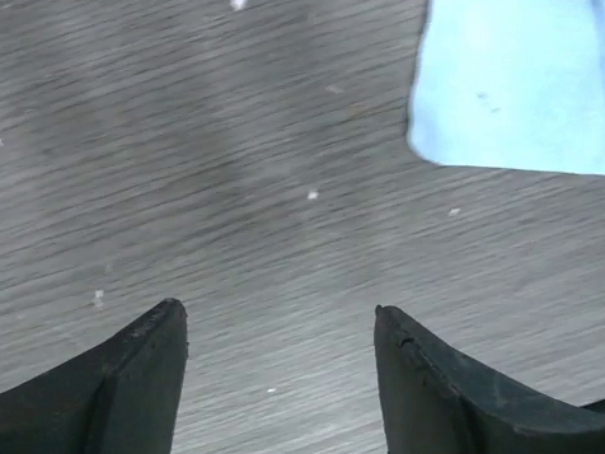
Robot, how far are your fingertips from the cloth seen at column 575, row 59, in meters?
About 0.123 metres straight-line.
